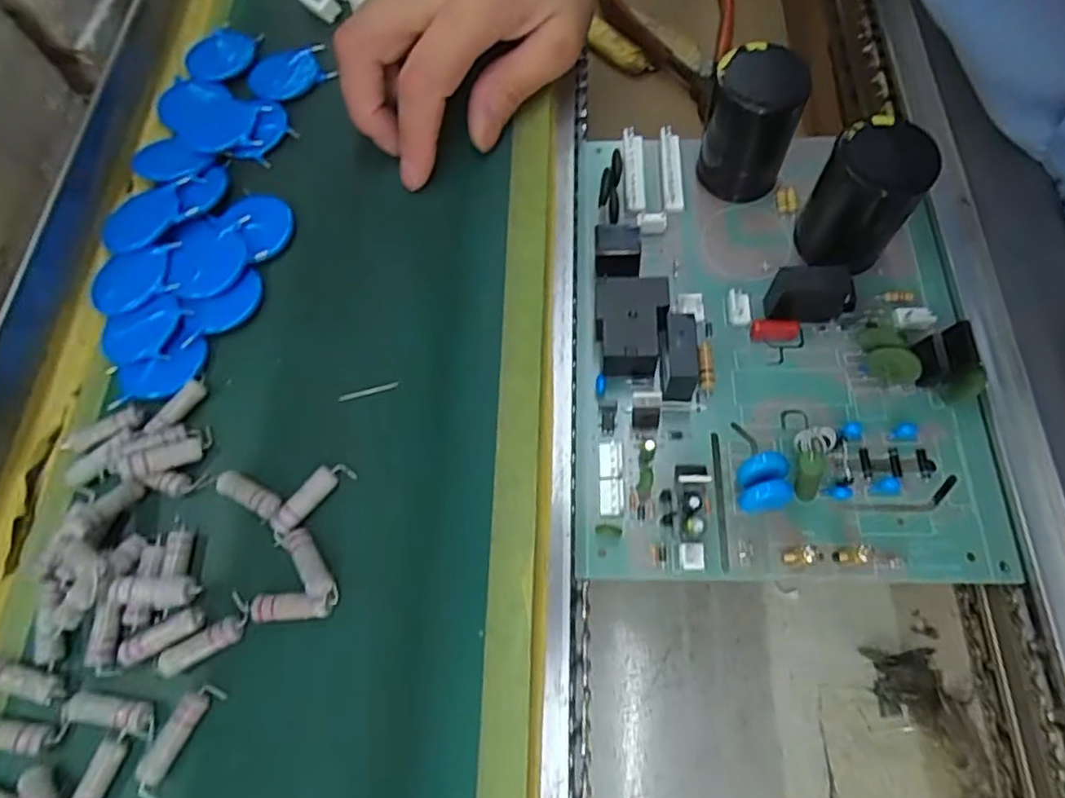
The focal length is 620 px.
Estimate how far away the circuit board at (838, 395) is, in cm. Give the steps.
Edges: (797, 136), (797, 575)
Real size: about 15.3 cm
Size in pixels = 575 - 136 = 439 px
Distance = focal length * real size / size in pixels = 620 * 15.3 / 439 = 21.6 cm
